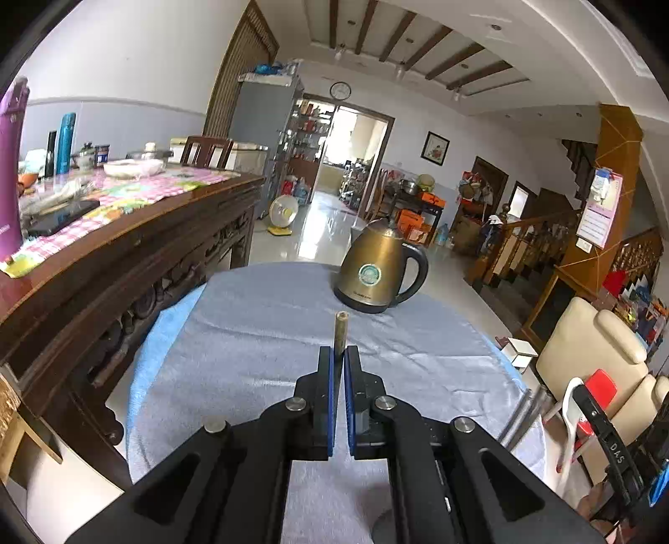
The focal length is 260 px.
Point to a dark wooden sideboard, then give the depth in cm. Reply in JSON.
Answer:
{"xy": [126, 251], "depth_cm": 25.0}

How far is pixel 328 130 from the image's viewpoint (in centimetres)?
388.3

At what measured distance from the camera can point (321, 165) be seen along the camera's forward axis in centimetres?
427.0

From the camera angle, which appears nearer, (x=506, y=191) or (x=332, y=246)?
(x=332, y=246)

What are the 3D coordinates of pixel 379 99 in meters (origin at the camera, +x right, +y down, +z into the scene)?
(0.802, -3.261, 3.533)

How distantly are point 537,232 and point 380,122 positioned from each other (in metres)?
3.20

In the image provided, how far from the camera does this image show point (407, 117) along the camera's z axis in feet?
12.07

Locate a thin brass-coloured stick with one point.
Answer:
(340, 329)

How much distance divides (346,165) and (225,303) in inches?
178.19

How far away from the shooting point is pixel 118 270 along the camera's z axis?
0.25 metres

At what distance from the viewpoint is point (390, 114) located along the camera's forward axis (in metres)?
3.67

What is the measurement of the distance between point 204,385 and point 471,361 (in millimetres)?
583

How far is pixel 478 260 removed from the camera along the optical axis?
302.8 centimetres

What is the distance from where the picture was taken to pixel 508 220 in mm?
2657

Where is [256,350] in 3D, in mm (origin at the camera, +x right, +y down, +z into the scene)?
(-131, 108, 417)

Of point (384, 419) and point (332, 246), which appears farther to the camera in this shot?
point (332, 246)

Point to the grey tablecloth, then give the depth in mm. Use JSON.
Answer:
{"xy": [259, 335], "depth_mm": 451}

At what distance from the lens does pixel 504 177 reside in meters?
4.08

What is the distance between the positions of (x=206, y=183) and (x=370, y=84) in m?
4.42

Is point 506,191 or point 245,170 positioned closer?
point 245,170

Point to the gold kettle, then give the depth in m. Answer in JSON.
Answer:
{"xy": [376, 272], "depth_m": 0.586}
